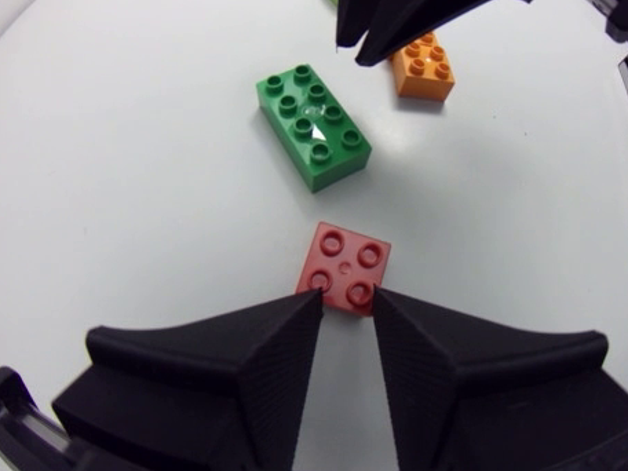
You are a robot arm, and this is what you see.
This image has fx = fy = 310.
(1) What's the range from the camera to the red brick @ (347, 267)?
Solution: about 12.2 centimetres
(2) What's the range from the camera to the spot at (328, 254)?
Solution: about 12.4 centimetres
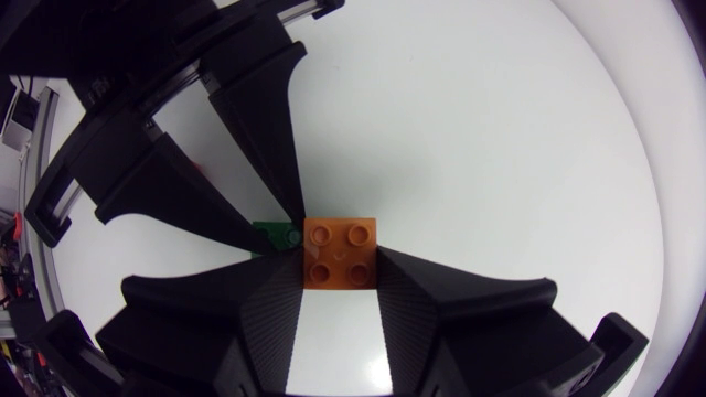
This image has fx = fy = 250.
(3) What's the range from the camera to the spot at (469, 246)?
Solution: about 14.9 centimetres
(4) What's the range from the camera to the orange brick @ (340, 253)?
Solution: about 10.6 centimetres
